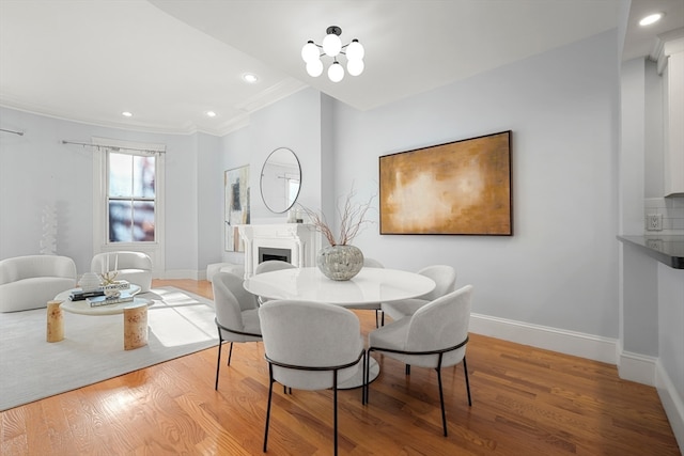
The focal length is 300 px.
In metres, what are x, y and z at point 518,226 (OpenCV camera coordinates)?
(1.58, -0.01, 2.68)

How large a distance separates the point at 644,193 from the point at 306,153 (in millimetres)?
3351

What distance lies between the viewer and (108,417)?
1.67 m

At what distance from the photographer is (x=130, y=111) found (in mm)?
5238

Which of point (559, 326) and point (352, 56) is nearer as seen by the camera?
point (352, 56)

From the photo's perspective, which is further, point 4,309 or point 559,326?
point 4,309

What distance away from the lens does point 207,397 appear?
1861 millimetres

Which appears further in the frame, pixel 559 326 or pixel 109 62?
pixel 109 62

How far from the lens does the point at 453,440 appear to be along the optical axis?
1473mm

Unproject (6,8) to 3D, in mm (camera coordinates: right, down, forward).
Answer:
(-2990, -1965, 2674)

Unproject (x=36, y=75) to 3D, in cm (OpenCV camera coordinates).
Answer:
(-401, -201, 394)

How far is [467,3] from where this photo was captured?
6.49 feet

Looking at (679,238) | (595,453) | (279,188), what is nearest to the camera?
(595,453)

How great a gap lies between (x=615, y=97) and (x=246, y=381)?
3.41 metres

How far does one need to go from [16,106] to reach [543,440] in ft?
25.2

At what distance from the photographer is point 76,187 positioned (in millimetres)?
5398

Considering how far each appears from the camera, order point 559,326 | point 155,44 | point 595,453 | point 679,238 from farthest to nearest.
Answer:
point 155,44 > point 559,326 > point 679,238 > point 595,453

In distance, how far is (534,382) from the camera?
2008 millimetres

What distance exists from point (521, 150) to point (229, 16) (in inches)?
101

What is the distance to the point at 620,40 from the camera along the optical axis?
2.01 meters

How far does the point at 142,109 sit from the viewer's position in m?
5.14

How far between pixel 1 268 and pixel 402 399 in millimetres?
5076

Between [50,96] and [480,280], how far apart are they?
21.5 feet
